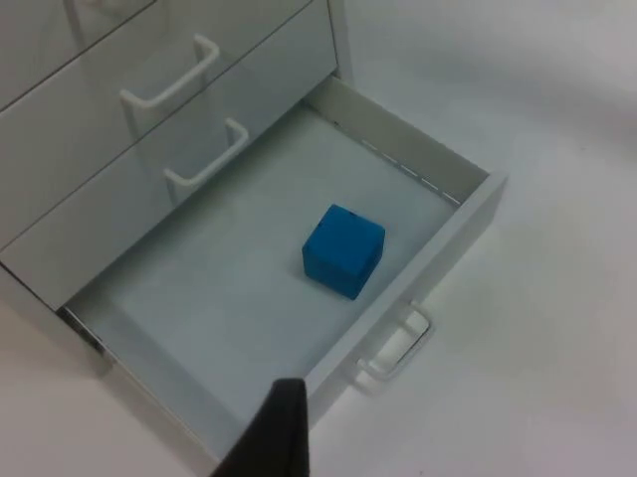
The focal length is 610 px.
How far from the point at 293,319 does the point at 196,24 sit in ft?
0.81

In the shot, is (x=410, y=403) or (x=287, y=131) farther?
(x=287, y=131)

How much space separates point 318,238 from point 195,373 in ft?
0.50

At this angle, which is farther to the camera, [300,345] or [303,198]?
[303,198]

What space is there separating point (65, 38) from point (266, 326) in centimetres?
27.3

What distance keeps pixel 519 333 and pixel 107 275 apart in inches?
13.99

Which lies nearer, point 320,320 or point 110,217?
point 110,217

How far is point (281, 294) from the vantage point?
1.761ft

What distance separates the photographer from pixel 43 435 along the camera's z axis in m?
0.49

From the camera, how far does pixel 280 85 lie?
1.649ft

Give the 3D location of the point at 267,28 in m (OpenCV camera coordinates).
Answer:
(-0.041, -0.165, 0.457)

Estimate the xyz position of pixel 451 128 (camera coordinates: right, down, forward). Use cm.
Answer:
(13.0, -12.2, 61.8)

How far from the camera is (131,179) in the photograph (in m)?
0.43

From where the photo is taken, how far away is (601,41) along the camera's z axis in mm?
656

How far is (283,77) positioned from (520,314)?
27.2 centimetres

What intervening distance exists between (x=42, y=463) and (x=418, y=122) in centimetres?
46.0

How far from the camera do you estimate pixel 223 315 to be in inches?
20.96

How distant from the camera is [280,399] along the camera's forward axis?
0.10m

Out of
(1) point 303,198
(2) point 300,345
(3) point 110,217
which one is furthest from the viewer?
(1) point 303,198

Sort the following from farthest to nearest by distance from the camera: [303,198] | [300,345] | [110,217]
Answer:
1. [303,198]
2. [300,345]
3. [110,217]

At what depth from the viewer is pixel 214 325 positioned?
1.734ft

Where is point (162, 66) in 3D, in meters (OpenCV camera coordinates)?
(-0.104, -0.120, 0.402)

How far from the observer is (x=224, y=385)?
496 millimetres
